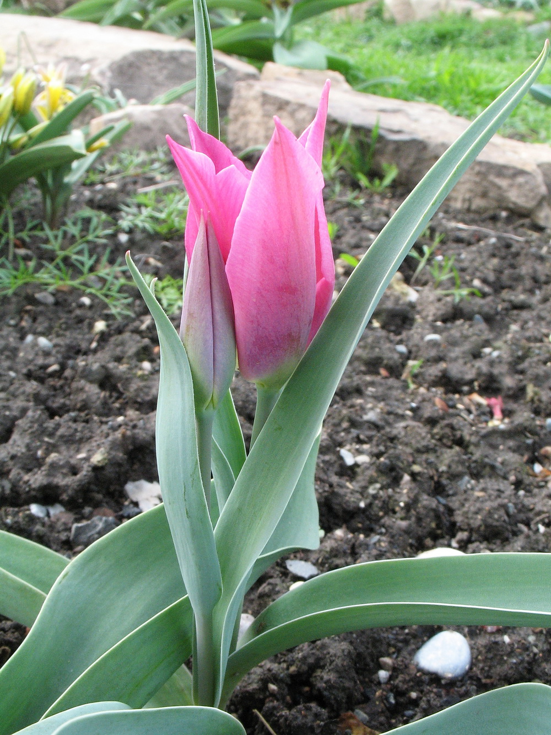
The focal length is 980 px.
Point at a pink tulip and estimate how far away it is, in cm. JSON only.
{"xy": [266, 240], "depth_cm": 22.0}
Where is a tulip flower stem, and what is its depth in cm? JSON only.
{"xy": [205, 447], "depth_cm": 25.4}
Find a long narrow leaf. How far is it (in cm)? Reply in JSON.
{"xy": [182, 462], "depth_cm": 23.4}
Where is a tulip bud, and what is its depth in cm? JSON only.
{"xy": [208, 322], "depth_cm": 23.1}
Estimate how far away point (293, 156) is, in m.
0.212
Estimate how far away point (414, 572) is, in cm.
27.0
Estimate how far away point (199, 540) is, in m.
0.240
